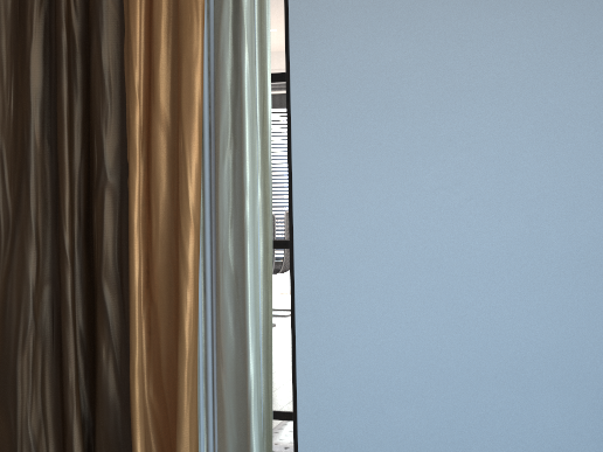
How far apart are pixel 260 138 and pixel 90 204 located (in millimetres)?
541

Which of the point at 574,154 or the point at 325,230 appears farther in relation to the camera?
the point at 325,230

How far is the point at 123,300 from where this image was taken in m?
3.00

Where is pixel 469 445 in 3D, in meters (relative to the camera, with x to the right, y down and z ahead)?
(0.44, 0.58, 2.87)

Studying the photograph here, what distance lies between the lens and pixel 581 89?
2.75 m

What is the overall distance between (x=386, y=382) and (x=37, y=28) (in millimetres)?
1428

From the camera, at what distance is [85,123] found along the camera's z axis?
3027 millimetres

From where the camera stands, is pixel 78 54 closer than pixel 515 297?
No

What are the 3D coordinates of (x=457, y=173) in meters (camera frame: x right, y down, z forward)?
(0.42, -0.14, 2.84)

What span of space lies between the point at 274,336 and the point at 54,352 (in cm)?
67

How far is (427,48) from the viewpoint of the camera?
112 inches

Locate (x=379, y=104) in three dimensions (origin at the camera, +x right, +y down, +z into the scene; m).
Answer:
(0.21, -0.34, 2.88)

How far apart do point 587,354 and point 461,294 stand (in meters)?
0.35

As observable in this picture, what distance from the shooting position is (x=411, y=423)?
290cm

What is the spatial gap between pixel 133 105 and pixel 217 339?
2.32 ft

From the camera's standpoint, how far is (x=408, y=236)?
2.88m

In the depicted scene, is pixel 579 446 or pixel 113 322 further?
pixel 113 322

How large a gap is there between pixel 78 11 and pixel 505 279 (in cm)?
144

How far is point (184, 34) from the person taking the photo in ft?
9.49

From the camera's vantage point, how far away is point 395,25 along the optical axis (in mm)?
2861

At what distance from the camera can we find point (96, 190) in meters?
2.98
